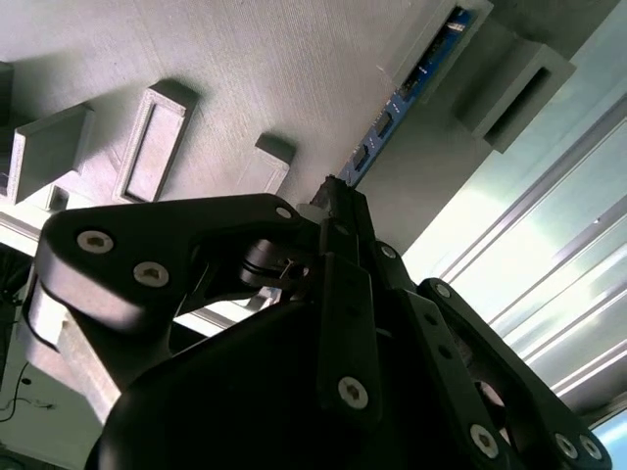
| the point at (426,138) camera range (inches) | 7 |
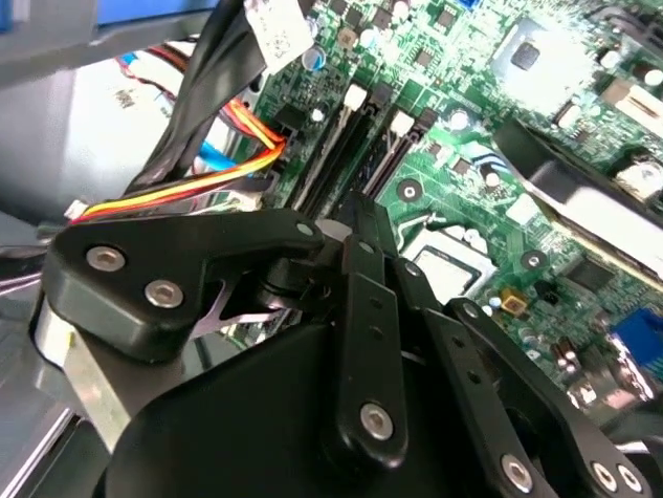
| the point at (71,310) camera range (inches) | 3 |
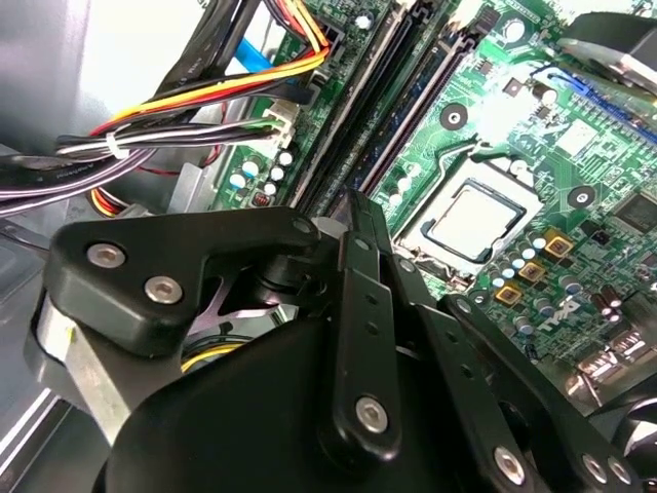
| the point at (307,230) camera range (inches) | 5 |
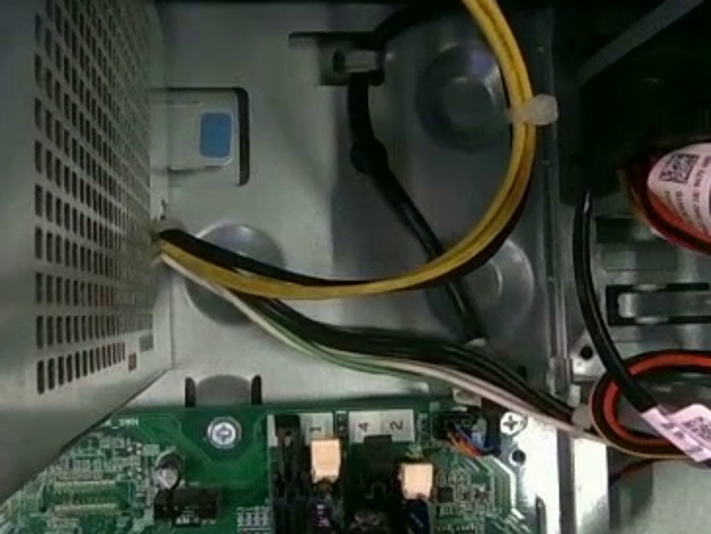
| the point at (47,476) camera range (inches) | 7 |
